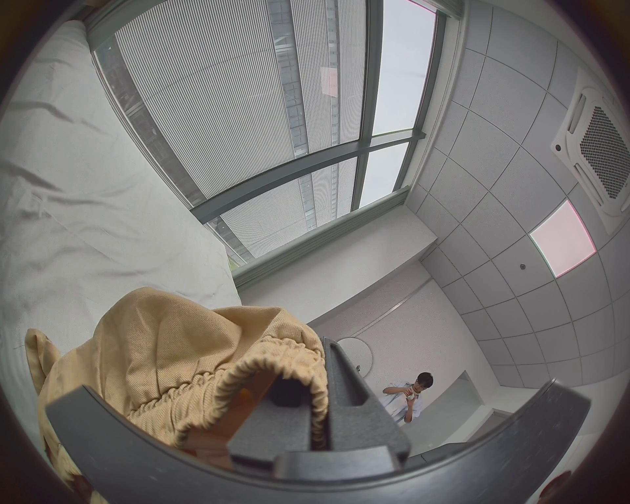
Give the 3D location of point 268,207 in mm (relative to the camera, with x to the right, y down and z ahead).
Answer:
(-417, -411, 1499)

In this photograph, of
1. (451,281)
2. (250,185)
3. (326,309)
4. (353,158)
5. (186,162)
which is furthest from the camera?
(451,281)

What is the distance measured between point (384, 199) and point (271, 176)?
1662 mm

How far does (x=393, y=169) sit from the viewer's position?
6.659 feet

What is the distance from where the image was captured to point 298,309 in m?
1.975

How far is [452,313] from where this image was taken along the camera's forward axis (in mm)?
2388

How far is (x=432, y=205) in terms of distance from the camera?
2.043 meters

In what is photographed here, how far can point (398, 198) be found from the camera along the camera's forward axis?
7.834 ft

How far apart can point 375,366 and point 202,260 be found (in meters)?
2.655

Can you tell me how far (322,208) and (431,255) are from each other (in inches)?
80.24

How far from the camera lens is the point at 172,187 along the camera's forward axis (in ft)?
3.033

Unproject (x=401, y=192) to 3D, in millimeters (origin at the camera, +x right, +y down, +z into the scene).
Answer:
(1310, -893, 2294)

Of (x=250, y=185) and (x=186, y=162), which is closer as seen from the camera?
(x=186, y=162)

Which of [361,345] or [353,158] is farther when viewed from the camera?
[361,345]

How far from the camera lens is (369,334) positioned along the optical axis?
7.904 feet

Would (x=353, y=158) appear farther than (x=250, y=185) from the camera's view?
Yes

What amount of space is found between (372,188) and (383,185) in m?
0.219

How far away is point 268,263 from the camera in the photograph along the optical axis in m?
1.945

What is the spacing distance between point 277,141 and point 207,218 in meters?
0.803

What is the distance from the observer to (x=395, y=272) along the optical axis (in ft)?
7.743

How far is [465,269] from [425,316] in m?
1.012

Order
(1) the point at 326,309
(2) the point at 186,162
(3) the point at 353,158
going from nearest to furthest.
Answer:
(2) the point at 186,162, (3) the point at 353,158, (1) the point at 326,309

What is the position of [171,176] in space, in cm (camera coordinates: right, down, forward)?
(-97.3, -51.7, 88.4)
